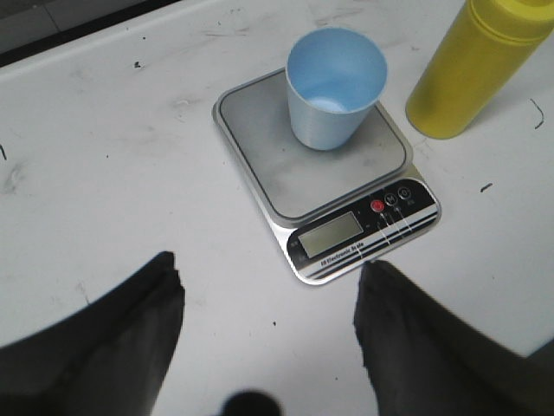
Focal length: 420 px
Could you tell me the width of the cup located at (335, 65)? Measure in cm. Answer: 7 cm
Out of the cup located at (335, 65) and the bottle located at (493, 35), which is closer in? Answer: the bottle
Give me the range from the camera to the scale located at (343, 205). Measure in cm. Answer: 38 cm
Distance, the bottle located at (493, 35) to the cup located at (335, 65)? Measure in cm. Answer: 12 cm
